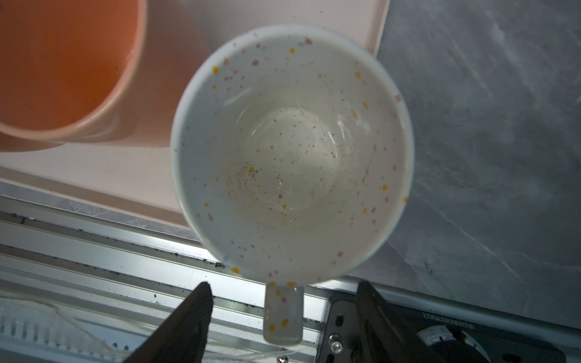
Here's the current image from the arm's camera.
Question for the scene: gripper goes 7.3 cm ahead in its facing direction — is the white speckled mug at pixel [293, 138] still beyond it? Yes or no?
yes
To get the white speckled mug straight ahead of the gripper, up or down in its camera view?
up
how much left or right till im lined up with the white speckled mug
right by 1.0 cm
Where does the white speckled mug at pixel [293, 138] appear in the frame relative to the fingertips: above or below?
above
